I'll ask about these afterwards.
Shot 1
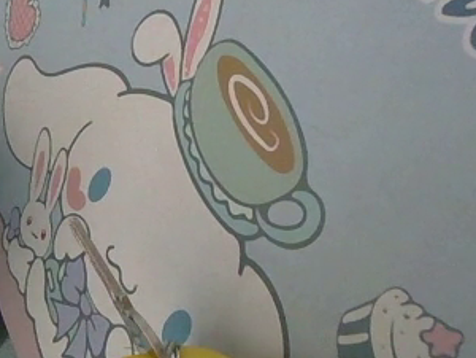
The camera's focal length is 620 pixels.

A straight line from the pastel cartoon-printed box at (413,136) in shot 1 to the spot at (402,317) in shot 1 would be 0.025 metres long.
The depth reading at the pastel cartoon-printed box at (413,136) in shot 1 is 0.090 metres.
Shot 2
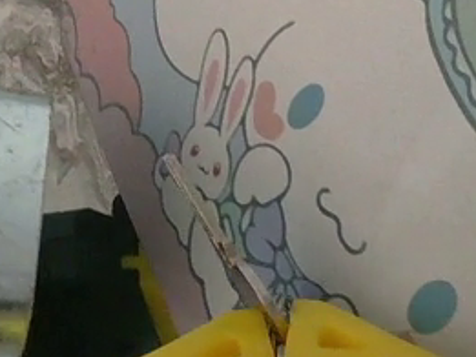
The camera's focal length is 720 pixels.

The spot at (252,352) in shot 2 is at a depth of 0.083 metres.
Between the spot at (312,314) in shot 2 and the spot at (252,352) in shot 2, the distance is 0.012 metres.
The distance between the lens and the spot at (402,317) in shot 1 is 0.087 metres.
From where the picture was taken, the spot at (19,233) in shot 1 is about 0.150 metres away.
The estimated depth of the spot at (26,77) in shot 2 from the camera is 0.329 metres.
